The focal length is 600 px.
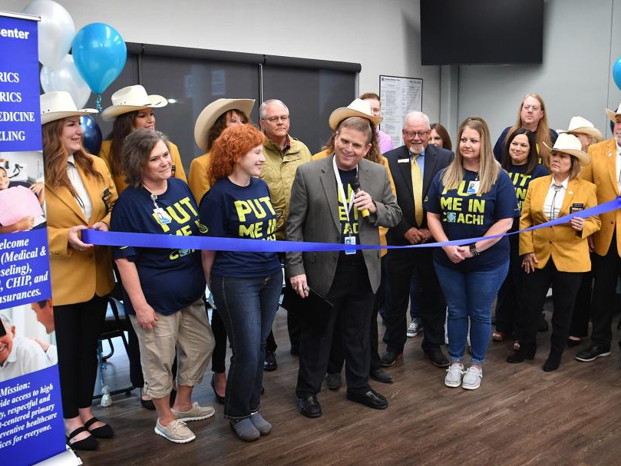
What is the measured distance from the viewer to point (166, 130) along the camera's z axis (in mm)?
5578

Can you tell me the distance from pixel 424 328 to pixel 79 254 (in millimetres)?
2309

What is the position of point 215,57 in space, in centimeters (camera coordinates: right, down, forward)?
(-89, -165, 569)

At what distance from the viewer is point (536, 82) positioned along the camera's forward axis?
696 cm

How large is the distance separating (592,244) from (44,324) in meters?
3.46

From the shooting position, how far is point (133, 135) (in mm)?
2820

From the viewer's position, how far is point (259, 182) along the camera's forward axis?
2.99 meters

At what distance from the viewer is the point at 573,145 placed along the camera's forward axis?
12.4ft

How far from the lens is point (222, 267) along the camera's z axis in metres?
2.86

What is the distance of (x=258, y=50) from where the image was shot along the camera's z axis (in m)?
6.03

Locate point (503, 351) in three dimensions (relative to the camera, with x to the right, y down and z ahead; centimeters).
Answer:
(139, 85, 430)

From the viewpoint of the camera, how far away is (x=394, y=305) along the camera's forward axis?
3.95m

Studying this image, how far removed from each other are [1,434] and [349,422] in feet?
5.55

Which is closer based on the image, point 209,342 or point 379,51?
point 209,342

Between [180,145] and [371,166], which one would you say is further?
[180,145]

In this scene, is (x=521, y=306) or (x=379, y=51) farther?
(x=379, y=51)

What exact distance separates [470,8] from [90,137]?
16.2ft

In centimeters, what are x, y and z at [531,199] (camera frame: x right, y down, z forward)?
(146, -22, 395)

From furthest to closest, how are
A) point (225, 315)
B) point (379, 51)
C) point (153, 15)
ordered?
point (379, 51) > point (153, 15) > point (225, 315)

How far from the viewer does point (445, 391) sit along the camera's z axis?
11.9 ft

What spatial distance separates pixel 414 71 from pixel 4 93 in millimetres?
6033

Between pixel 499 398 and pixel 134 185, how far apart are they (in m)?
2.37

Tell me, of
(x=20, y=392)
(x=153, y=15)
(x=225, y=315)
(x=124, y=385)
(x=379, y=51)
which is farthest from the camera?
(x=379, y=51)
